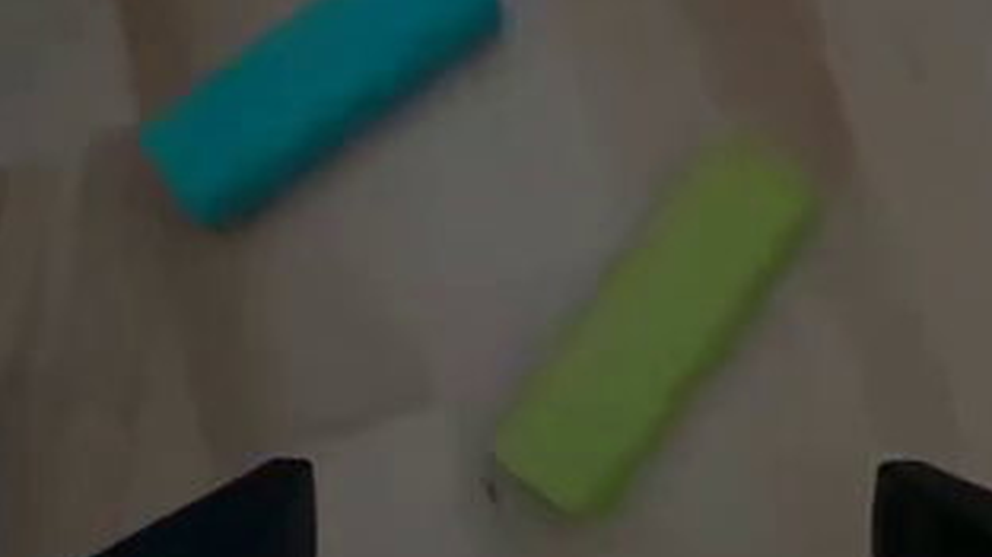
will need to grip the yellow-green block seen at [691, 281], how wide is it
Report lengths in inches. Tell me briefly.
Width-wise, the yellow-green block seen at [691, 281] comes in at 1.0in.
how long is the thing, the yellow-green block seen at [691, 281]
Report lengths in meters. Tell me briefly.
The estimated length of the yellow-green block seen at [691, 281] is 0.077m.
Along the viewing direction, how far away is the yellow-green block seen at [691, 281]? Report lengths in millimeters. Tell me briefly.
From the lens, the yellow-green block seen at [691, 281] is about 191mm away.
